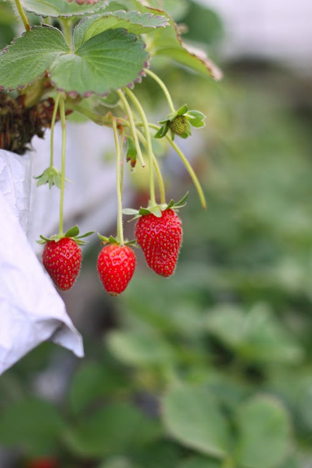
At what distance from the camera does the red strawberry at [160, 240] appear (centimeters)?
From the lens, the red strawberry at [160, 240] is about 57.2 cm away.
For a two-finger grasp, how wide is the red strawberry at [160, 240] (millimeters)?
The width of the red strawberry at [160, 240] is 28 mm.
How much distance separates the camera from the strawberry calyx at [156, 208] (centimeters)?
Seen from the camera, the strawberry calyx at [156, 208] lies at a depth of 57.7 cm.
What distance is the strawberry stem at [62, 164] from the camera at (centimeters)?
Measured from the camera, the strawberry stem at [62, 164] is 55.3 cm away.
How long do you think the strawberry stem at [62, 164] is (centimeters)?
The longest visible dimension of the strawberry stem at [62, 164] is 8.7 cm.
